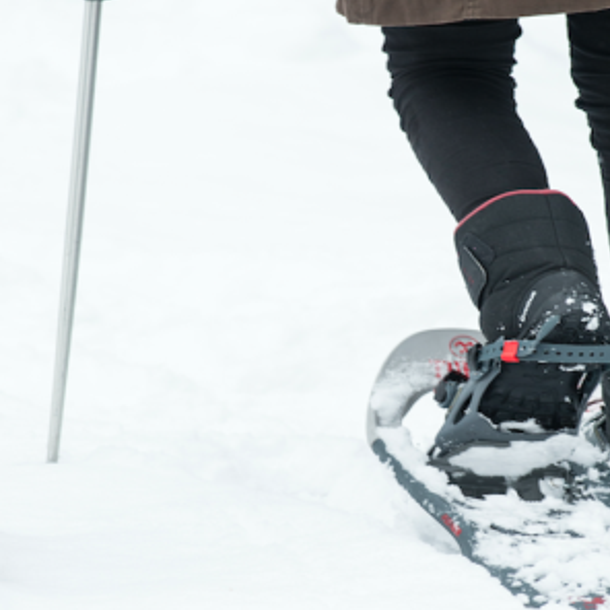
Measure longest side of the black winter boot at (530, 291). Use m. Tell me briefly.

Around 0.26 metres long.

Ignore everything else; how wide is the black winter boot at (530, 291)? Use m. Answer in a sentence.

That'd be about 0.13 metres.

